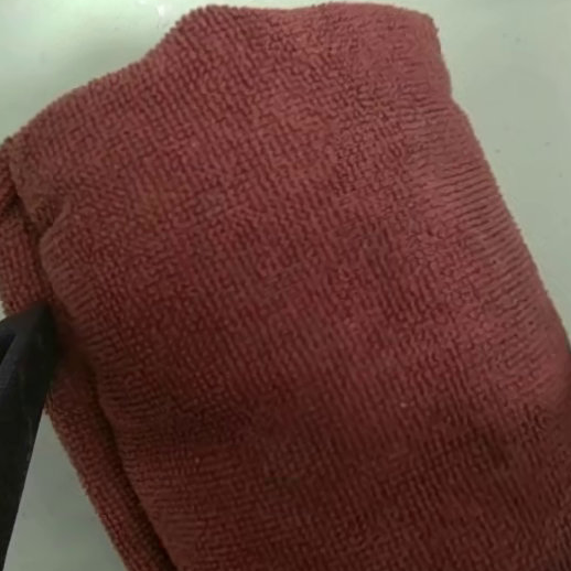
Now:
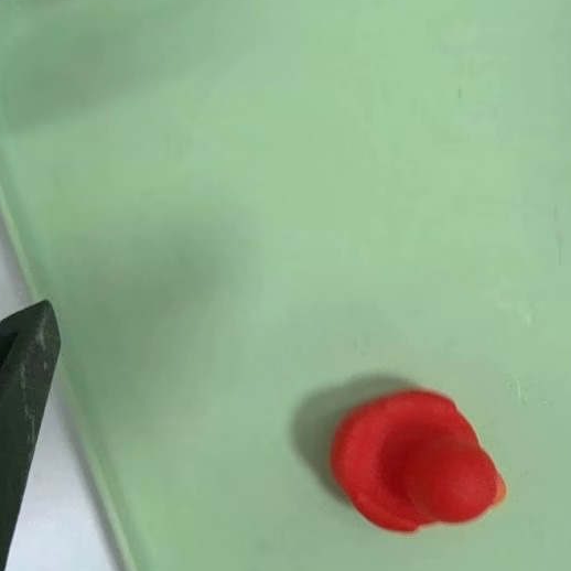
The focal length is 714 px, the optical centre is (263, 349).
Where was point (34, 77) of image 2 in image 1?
out of view
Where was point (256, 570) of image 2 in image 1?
out of view
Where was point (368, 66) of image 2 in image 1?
out of view
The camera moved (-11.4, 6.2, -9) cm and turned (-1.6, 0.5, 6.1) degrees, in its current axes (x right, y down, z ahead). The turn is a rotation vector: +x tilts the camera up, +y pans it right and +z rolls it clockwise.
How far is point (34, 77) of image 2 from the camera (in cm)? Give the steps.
In image 1: out of view, so can't triangulate
Depth ≈ 22.9 cm
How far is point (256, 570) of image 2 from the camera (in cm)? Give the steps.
In image 1: out of view, so can't triangulate
Depth ≈ 24.4 cm
